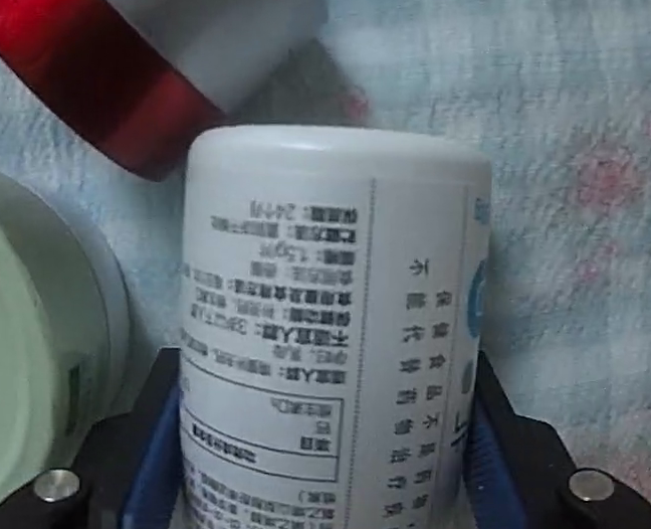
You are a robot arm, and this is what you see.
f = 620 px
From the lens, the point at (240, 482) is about 9 cm away.
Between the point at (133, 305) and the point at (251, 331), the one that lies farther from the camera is the point at (133, 305).
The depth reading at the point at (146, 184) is 14 cm.
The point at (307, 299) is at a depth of 9 cm.
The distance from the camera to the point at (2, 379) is 10 cm.
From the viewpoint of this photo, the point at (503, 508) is 8 cm away.
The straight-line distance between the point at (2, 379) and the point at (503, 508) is 9 cm.
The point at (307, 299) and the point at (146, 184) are 7 cm apart.
